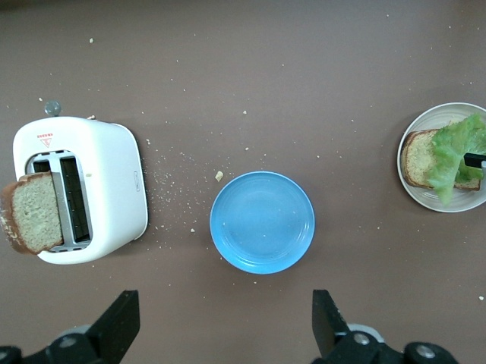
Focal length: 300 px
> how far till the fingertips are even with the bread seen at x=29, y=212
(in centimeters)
22
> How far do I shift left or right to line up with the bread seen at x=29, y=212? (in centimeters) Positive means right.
-28
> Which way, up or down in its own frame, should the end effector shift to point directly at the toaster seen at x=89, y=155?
up
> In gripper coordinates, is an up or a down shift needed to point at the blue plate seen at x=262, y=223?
down
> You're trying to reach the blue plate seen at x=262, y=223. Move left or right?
right
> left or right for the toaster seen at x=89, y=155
left
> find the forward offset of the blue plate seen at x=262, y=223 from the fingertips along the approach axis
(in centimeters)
41
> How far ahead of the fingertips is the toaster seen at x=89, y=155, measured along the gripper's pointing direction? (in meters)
0.27
